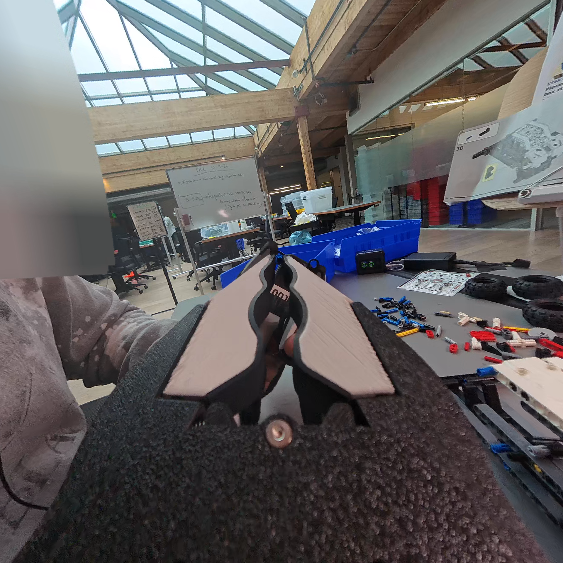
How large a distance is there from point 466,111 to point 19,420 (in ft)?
16.99

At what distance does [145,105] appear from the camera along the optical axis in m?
4.45

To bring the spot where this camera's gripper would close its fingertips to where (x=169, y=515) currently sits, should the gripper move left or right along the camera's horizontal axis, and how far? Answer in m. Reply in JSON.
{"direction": "left", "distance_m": 0.019}

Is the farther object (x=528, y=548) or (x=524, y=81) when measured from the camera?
(x=524, y=81)

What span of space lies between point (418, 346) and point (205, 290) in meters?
3.52

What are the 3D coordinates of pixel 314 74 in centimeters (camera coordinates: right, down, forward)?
(62.8, -389.6, 445.4)

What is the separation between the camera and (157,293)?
12.925 feet

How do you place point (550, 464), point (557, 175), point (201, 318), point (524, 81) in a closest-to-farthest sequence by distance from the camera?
1. point (201, 318)
2. point (550, 464)
3. point (557, 175)
4. point (524, 81)

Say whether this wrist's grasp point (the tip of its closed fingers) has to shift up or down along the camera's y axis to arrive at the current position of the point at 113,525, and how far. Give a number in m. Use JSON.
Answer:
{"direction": "down", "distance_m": 0.055}

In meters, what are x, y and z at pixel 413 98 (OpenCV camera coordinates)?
(2.371, -3.288, 4.248)

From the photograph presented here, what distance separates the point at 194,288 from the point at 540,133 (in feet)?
12.68

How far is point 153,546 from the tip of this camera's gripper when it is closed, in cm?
13.0

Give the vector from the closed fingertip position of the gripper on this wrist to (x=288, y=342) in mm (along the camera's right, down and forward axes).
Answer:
(5, 63, 34)

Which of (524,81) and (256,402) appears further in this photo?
(524,81)

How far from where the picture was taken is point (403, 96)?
13.963 feet

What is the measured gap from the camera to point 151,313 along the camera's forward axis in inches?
120.78

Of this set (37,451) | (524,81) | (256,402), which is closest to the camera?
(37,451)

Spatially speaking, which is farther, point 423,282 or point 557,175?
point 423,282

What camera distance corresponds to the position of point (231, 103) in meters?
4.98

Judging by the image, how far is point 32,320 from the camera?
0.23 metres

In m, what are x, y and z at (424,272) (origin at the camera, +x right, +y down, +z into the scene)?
(0.335, -0.020, 0.554)

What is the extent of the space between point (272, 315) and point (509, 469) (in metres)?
0.21

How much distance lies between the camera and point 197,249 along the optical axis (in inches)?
131.86

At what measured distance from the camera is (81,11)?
425.0 centimetres

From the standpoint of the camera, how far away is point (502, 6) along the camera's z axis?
9.074 ft

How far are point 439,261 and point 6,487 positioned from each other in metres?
0.71

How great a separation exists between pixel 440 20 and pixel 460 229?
3.04 m
